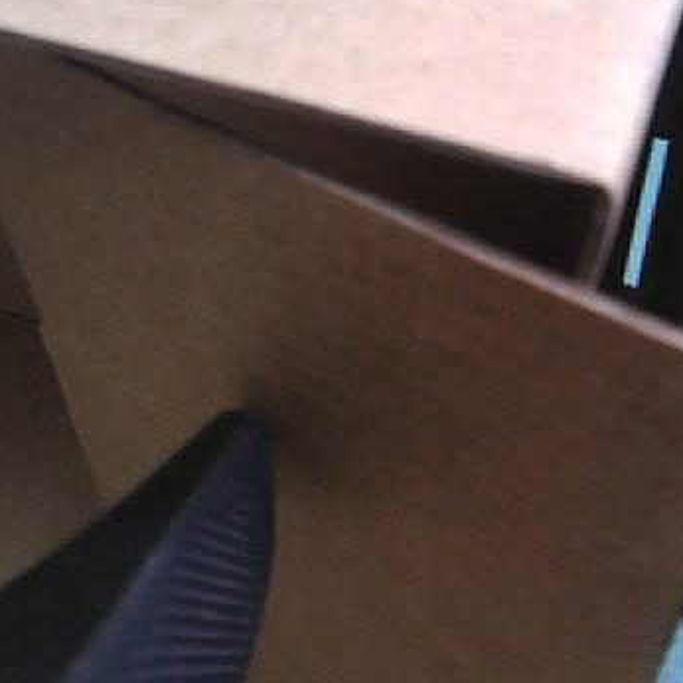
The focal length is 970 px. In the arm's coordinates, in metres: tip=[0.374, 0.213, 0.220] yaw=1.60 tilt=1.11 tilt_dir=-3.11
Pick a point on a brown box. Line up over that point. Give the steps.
Brown box: pixel (156, 227)
Where the gripper would land: (477, 483)
Error right in the picture ≈ -0.038 m
Error up in the picture ≈ 0.017 m
Picture right, in the arm's axes = (cos(yaw), sin(yaw)) = (cos(1.60), sin(1.60)) = (-0.029, 1.000)
Picture up, in the arm's axes = (-sin(yaw), cos(yaw)) = (-1.000, -0.029)
Move = error right * picture right + error up * picture up = -0.038 * (-0.029, 1.000) + 0.017 * (-1.000, -0.029) = (-0.016, -0.038) m
Goal = tip + move = (0.374, 0.213) + (-0.016, -0.038) = (0.358, 0.175) m
Length of the move = sqrt((-0.016)^2 + (-0.038)^2) = 0.041 m
Already lined up (within 0.02 m)? 0.041 >= 0.02, so no
